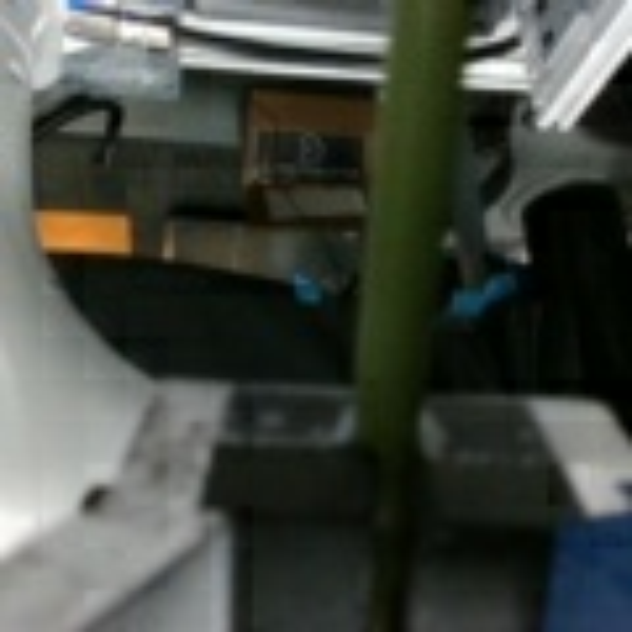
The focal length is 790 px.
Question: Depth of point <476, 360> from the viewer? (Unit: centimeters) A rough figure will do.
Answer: 117 centimeters

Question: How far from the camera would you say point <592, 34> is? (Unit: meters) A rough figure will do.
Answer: 0.49 meters

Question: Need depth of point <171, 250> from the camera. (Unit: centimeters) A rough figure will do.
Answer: 223 centimeters

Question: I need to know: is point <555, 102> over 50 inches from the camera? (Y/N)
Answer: N

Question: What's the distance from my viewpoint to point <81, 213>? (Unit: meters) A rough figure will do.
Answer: 2.20 meters

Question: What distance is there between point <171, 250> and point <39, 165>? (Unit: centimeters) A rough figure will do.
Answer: 39 centimeters

